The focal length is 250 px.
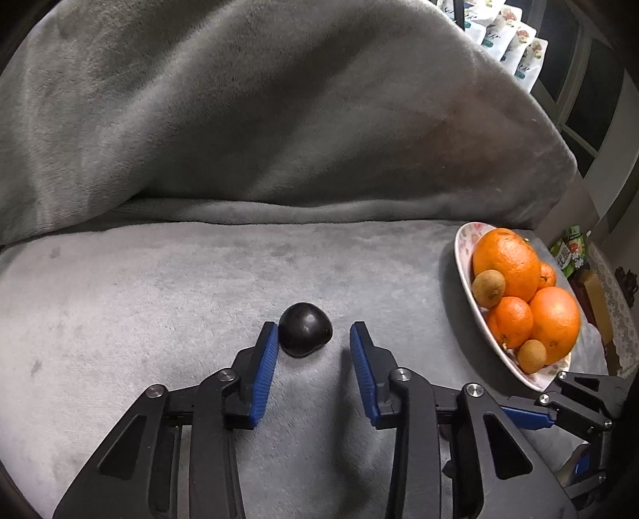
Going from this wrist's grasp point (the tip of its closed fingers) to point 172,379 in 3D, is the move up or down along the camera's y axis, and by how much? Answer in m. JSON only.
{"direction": "down", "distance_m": 0.021}

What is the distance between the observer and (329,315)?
0.467ft

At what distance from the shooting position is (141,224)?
0.147 meters

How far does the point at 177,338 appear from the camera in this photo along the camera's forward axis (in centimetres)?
11.0

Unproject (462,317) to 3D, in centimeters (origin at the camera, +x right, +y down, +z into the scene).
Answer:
(11.5, 4.1, 16.4)

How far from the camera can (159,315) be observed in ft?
0.374

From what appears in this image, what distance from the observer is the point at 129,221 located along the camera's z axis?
5.70 inches

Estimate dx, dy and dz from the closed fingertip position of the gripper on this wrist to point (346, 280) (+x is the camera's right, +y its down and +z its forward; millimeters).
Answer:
(21, -25, 31)

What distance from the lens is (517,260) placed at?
144 mm

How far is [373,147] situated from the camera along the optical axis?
0.531 feet

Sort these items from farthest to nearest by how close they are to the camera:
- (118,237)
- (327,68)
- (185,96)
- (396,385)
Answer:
(118,237), (327,68), (185,96), (396,385)

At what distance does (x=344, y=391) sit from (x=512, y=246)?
16.9cm

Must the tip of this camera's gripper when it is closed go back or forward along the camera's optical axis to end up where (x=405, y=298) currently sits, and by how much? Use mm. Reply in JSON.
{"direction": "forward", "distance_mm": 33}

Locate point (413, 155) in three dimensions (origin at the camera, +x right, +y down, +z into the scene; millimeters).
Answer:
(80, -89, 174)

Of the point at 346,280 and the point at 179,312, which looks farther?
the point at 346,280

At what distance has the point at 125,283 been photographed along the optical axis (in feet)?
0.386

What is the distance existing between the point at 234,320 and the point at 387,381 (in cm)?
8.6

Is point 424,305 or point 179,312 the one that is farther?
point 424,305

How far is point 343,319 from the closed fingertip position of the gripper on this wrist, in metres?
0.021

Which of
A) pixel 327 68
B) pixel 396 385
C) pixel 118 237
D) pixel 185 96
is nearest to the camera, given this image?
pixel 396 385

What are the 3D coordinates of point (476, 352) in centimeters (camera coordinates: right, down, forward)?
(12.1, 6.5, 14.6)

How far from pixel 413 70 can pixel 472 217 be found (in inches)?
8.63

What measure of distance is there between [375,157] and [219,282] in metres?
0.142

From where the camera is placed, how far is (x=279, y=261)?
15.9cm

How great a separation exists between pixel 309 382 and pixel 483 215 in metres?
0.307

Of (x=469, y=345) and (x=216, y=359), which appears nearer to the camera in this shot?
(x=216, y=359)

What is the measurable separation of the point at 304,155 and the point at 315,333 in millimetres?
122
